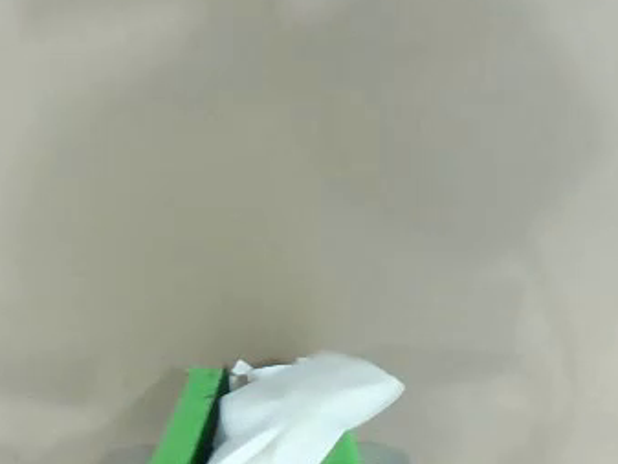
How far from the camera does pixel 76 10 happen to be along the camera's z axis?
0.123 meters

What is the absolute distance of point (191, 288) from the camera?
0.149 metres

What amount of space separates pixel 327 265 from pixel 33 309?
0.228 feet

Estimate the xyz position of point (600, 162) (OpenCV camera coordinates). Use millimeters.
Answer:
(69, -17, 148)

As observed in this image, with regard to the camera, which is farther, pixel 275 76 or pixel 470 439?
pixel 470 439

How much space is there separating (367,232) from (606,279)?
0.215 feet

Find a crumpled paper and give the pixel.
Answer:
(277, 444)

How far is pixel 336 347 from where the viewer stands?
160 millimetres

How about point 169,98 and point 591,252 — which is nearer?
point 169,98

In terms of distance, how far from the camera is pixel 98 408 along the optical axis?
160 millimetres

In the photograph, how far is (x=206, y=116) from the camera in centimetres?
13.5

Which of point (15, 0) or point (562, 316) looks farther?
point (562, 316)

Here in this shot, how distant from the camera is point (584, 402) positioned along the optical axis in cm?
17.6

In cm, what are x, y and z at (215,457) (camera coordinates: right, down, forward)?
(-1.7, 4.0, 11.5)

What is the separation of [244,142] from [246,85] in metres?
0.012

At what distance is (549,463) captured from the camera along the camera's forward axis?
18.4 cm

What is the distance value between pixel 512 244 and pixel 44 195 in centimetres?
10.7

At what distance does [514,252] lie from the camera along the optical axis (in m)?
0.154
